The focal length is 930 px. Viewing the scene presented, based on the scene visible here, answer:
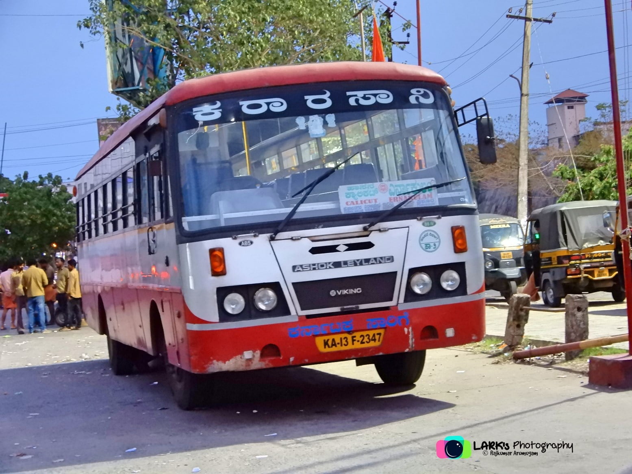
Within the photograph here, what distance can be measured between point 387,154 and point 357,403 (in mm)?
2372

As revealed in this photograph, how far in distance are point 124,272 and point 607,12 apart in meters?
6.06

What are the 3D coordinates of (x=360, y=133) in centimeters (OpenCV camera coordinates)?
(37, -87, 778)

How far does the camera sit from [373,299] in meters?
7.59

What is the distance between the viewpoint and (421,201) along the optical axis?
777 cm

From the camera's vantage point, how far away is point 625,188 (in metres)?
7.89

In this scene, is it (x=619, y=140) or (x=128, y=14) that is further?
(x=128, y=14)

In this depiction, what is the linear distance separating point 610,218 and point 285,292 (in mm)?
13014

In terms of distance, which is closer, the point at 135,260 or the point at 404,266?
the point at 404,266

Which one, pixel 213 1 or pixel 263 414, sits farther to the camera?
pixel 213 1

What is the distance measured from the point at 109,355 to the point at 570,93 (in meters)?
51.0

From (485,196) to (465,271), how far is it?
143ft

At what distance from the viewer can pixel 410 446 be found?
6402 millimetres

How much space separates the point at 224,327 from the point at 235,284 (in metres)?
0.35

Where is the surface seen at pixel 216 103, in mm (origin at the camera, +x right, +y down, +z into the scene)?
(-829, -1103, 7688)

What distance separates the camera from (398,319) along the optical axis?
7633 mm

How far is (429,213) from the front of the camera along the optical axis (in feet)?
25.4

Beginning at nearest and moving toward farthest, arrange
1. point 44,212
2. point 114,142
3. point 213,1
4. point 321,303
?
point 321,303, point 114,142, point 213,1, point 44,212

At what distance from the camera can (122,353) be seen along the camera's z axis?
12914 millimetres

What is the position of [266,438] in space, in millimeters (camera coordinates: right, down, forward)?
(-384, 1556, 7180)

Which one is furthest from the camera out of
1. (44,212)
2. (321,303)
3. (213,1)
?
(44,212)

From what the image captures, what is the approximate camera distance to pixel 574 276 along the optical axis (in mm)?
19594

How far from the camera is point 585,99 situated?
189ft
